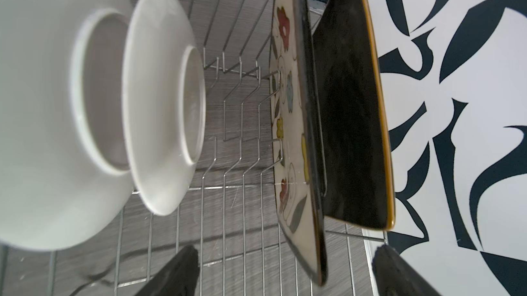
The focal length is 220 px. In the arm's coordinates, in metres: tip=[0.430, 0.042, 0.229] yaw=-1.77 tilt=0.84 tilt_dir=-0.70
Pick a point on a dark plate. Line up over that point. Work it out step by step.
Dark plate: at (350, 110)
Going straight down, the gripper lands at: (206, 213)
Offset right in the image ≈ 0.081 m
Offset up in the image ≈ 0.087 m
Image right, in the arm's axes = (cos(yaw), sin(yaw)) = (cos(-1.77), sin(-1.77)) = (-0.198, -0.980)
Image up, in the arm's axes = (-sin(yaw), cos(yaw)) = (0.980, -0.198)
Move = offset right * image right + offset up * image up = 0.081 * (-0.198, -0.980) + 0.087 * (0.980, -0.198) = (0.069, -0.097) m
Target = tip + move = (0.430, 0.042) + (0.069, -0.097) = (0.499, -0.055) m
Distance to move = sqrt(0.069^2 + (-0.097)^2) = 0.119 m
Already lined up (within 0.02 m)? 0.119 >= 0.02, so no
